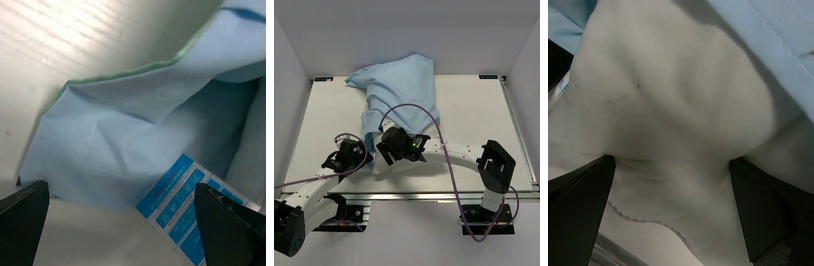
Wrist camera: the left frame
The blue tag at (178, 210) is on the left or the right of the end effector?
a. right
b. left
a.
